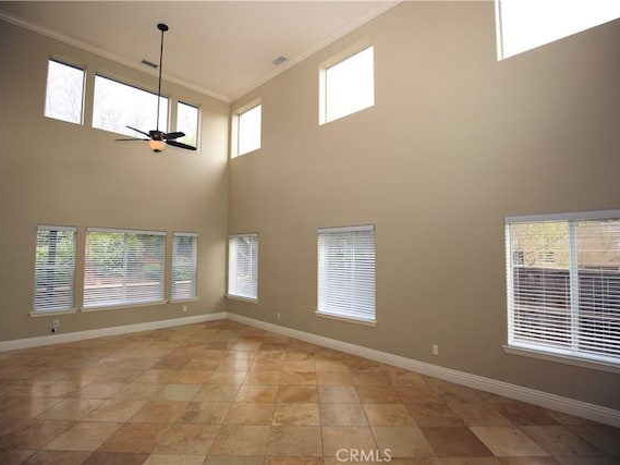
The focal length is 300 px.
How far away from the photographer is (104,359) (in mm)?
4458

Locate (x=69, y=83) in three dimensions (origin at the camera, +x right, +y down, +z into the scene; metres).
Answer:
(-4.44, -2.75, 5.53)

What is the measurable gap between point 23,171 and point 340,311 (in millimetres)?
5748

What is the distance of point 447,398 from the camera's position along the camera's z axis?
3354 mm

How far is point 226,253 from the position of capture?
294 inches

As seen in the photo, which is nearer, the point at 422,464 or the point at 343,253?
the point at 422,464

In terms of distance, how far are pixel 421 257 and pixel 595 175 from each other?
75.7 inches

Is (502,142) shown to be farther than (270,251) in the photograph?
No

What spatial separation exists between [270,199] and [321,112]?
2019 millimetres

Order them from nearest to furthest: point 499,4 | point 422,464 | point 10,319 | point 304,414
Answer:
point 422,464, point 304,414, point 499,4, point 10,319

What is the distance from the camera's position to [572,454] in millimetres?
2412

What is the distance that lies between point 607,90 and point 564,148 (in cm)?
58

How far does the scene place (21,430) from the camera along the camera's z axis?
2.68 m

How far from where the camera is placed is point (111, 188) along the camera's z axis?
5.81m

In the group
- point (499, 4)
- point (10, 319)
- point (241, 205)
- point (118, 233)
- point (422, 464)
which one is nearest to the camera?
point (422, 464)

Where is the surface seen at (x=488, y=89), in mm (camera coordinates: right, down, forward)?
(2124, -1698, 3614)

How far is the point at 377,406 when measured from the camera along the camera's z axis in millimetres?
3177

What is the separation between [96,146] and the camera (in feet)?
18.7

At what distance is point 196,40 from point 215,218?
3.63m

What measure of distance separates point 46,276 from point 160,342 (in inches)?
87.3

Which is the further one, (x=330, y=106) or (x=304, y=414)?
(x=330, y=106)

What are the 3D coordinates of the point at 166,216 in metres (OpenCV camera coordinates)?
(-3.11, -0.36, 6.51)

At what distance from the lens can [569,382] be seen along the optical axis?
3008 mm
